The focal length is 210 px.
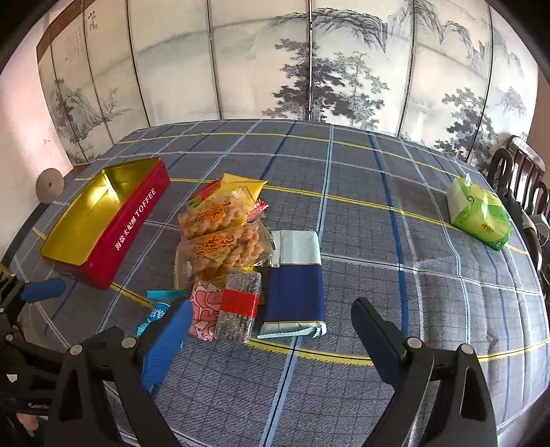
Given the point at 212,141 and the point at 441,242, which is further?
the point at 212,141

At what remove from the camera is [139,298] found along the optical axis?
7.69 inches

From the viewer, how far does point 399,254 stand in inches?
8.76

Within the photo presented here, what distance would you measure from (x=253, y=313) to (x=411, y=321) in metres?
0.159

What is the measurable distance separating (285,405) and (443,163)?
630mm

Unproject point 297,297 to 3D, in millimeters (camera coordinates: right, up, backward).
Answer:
(23, -52, -180)

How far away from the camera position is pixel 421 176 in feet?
1.132

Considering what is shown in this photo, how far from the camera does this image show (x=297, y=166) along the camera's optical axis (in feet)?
1.168

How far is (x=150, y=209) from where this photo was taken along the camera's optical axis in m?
0.292

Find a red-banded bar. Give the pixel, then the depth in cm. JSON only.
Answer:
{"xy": [239, 304], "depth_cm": 15.5}

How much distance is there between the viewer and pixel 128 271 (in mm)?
219

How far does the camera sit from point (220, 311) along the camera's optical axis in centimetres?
15.2

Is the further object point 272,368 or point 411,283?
point 411,283

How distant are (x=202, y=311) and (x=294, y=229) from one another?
0.145 meters

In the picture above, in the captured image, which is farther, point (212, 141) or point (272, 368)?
point (212, 141)

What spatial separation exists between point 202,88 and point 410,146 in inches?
40.31

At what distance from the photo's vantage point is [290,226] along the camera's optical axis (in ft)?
0.850

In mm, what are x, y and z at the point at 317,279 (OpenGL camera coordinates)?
(43, -38, -192)
